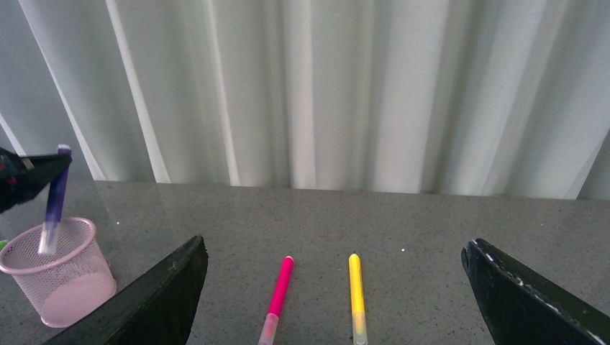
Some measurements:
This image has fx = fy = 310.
Right now, the pink pen at 278,303 is 0.313 m from the gripper tips.
Right now, the purple pen at 47,247 is 0.418 m from the gripper tips.
